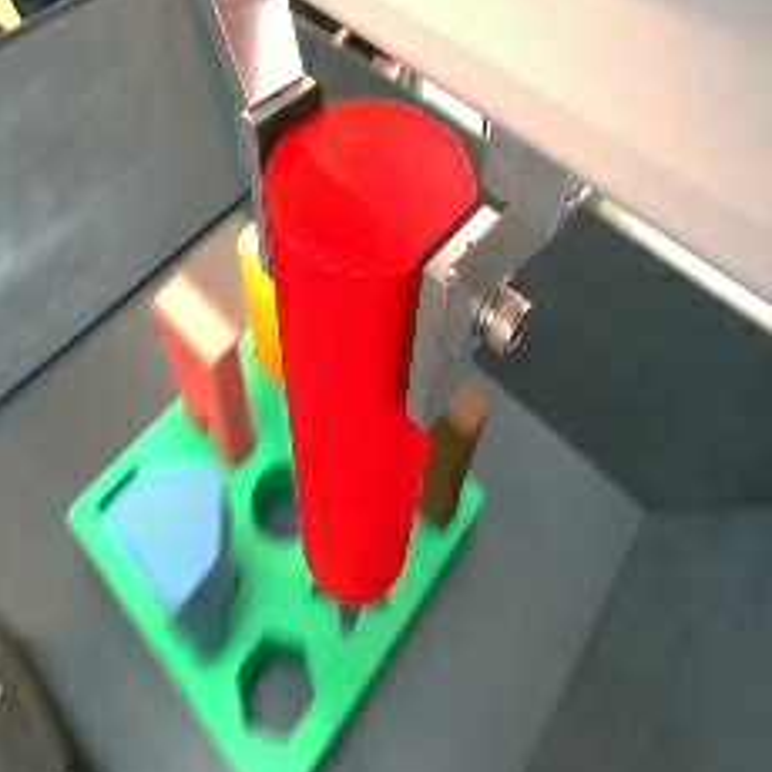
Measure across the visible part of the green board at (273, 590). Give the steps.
Real size ≈ 24.1 cm
Endpoints: (98, 478), (383, 661)
Size in pixels = √((383 - 98)² + (661 - 478)²) = 339 px
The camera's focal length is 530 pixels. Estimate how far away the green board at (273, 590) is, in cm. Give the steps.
Depth = focal length × real size / size in pixels = 530 × 24.1 / 339 = 37.7 cm
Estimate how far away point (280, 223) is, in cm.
11.7
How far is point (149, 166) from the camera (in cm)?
56.8
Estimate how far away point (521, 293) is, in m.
0.452
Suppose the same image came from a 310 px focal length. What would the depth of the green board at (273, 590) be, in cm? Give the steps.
Depth = focal length × real size / size in pixels = 310 × 24.1 / 339 = 22.0 cm
